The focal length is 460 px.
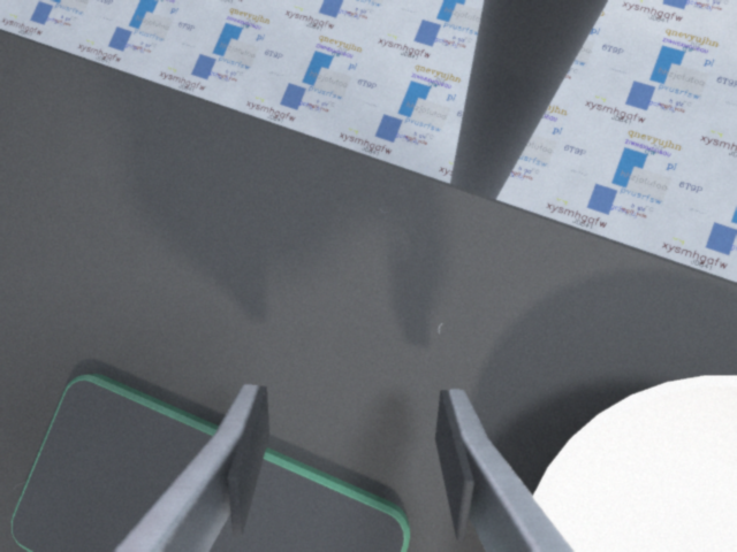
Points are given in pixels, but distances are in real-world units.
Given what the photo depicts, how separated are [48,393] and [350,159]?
0.541 ft

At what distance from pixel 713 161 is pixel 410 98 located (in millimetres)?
706

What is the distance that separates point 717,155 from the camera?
40.56 inches

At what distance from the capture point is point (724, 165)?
1.026 m

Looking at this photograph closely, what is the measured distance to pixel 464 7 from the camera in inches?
44.98

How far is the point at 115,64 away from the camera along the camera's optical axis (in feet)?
4.076

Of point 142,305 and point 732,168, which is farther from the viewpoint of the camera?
point 732,168

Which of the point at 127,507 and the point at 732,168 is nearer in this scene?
the point at 127,507

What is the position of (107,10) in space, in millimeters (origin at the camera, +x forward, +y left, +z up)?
(1265, 724, 736)

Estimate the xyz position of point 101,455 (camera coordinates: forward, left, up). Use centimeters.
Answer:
(18.2, 10.7, -7.2)

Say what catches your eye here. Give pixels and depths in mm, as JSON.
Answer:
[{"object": "phone", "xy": [143, 451], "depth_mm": 181}]

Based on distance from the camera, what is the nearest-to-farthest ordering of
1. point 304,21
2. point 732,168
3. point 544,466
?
1. point 544,466
2. point 732,168
3. point 304,21

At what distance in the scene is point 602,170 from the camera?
1056 mm

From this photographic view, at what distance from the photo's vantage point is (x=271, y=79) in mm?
1182

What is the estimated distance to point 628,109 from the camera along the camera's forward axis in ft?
3.496

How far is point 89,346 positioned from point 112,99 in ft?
0.370

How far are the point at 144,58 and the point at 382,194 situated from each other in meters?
1.333

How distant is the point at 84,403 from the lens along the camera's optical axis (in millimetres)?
186
